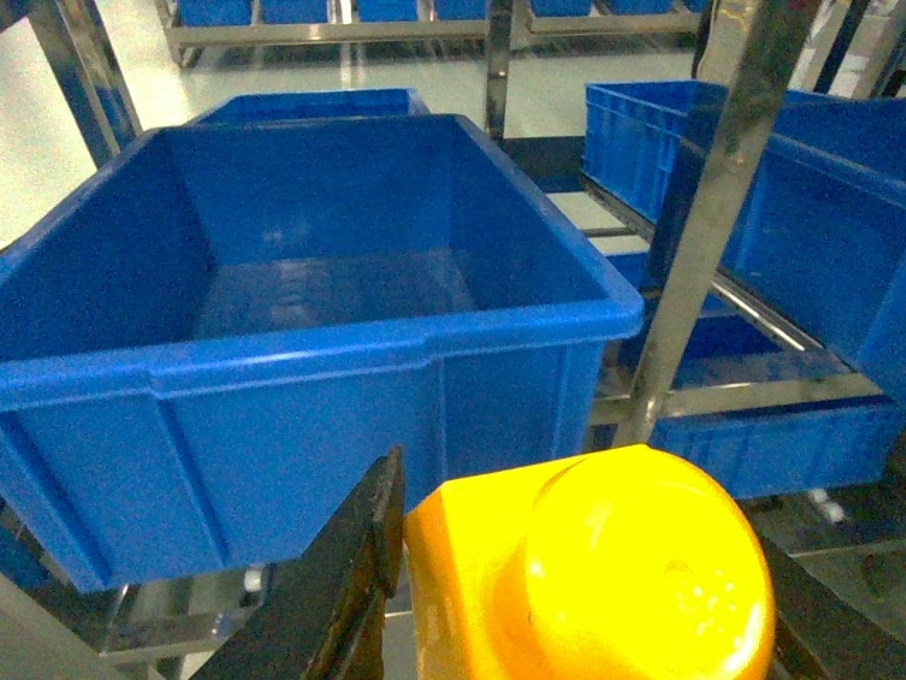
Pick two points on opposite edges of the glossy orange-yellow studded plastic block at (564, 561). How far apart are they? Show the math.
True size ≈ 5.1 cm
Edges: (409, 561), (766, 561)
Size in pixels = 766 - 409 = 357 px
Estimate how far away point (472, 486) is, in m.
0.08
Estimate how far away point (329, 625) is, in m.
0.06
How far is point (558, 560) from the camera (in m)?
0.06
